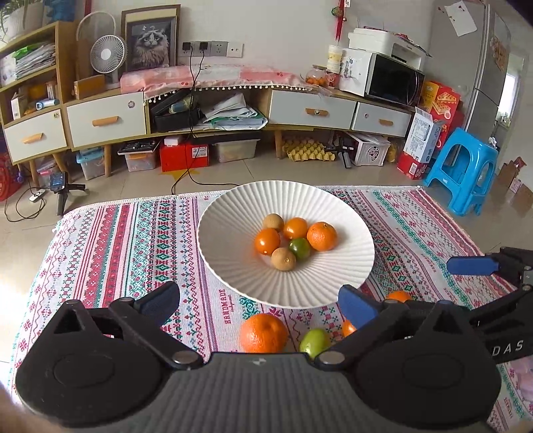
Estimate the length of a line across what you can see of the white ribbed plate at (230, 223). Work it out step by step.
Actual size ≈ 20.6 cm
Opposite edges: (199, 220), (372, 267)
Apparent size = √((372 - 199)² + (267 - 220)²) = 179 px
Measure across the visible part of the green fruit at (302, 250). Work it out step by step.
Actual size ≈ 2.8 cm
Opposite edges: (293, 239), (308, 257)
Apparent size = √((308 - 293)² + (257 - 239)²) = 23 px
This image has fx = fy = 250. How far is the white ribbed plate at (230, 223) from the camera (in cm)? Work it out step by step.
Distance from the camera = focal length · actual size / apparent size = 250 · 20.6 / 179 = 28.8 cm
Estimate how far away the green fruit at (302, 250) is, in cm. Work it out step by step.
Distance from the camera = focal length · actual size / apparent size = 250 · 2.8 / 23 = 30.4 cm
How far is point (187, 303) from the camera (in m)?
0.249
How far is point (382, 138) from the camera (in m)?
1.288
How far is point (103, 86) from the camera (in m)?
0.764
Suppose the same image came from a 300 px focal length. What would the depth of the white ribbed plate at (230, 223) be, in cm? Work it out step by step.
Distance from the camera = focal length · actual size / apparent size = 300 · 20.6 / 179 = 34.5 cm
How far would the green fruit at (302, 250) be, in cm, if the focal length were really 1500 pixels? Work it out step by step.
Distance from the camera = focal length · actual size / apparent size = 1500 · 2.8 / 23 = 182.6 cm
